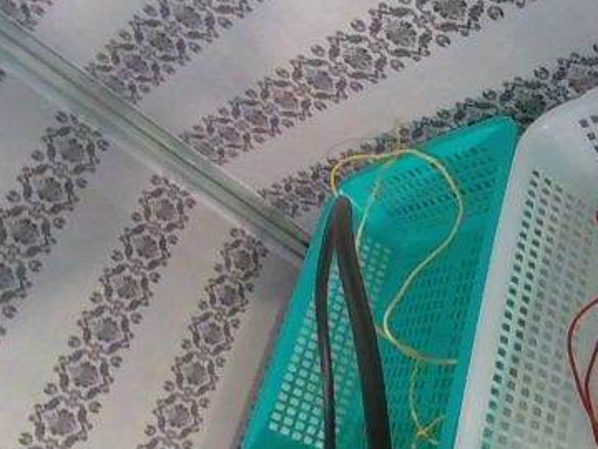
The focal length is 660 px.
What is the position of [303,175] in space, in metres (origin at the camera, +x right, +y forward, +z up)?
(0.007, 0.878, 0.063)

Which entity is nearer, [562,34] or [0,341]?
[562,34]

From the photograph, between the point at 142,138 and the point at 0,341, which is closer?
the point at 0,341

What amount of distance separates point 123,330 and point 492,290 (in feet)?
1.667

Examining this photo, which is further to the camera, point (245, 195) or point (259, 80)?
point (245, 195)

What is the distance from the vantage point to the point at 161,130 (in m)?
0.892

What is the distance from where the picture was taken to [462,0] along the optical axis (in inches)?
22.60

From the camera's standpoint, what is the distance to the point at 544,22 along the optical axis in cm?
56.1

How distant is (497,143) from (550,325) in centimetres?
19.2

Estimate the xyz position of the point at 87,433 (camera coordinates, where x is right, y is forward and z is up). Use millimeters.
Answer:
(-249, 777, -246)

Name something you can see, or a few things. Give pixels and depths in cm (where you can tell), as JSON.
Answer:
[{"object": "white basket", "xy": [537, 220], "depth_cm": 52.9}, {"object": "yellow cable", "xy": [386, 330]}, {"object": "teal basket", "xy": [313, 404]}]

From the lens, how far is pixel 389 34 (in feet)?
2.075

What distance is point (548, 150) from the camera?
0.550 metres

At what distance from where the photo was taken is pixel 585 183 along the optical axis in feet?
1.838

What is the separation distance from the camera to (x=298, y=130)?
0.803 metres

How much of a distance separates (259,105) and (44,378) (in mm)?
398

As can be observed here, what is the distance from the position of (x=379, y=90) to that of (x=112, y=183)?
37.0 cm

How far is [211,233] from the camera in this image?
0.939 metres
